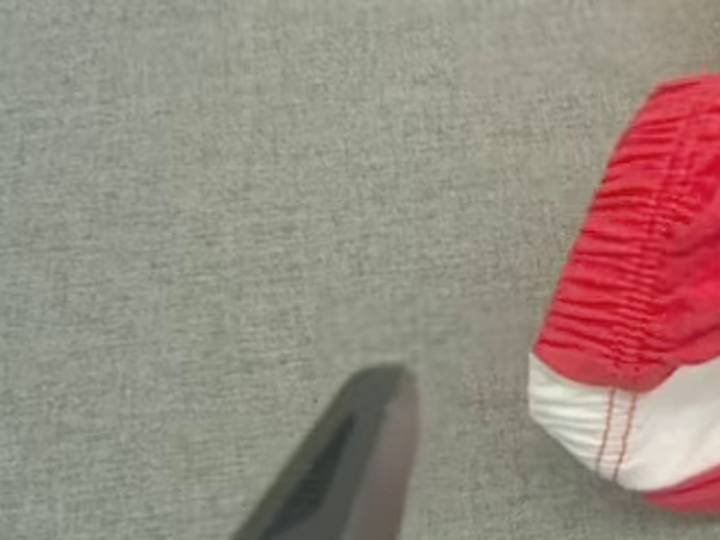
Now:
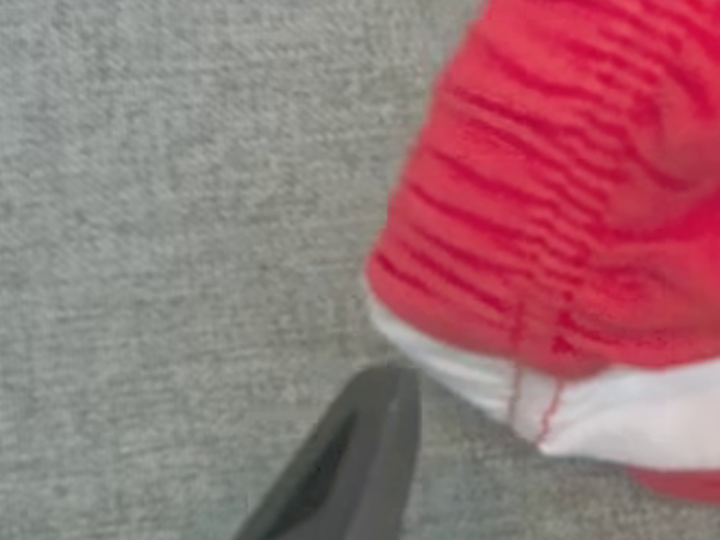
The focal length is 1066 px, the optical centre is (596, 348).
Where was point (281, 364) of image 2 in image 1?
[441, 414]
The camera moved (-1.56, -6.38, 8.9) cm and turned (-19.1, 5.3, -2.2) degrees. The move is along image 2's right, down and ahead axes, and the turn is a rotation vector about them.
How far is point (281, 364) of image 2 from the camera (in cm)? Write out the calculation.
Same point in image 1: (441, 414)
Lens distortion: small
Corrected for the turn = (441, 414) rotated by (19.1, -5.3, 2.2) degrees = (334, 40)
Shift in y = 40 − 364 = -324 px
Pixels from centre = 40 − 348 = -308 px
Depth = (focal length × move down − pixels from centre × move ahead) / shift = (1066 × (-6.38) − (-308) × 8.9) / (-324) = (-6801.08 − (-2741.2)) / (-324) = -4059.88 / (-324) = 12.5 cm
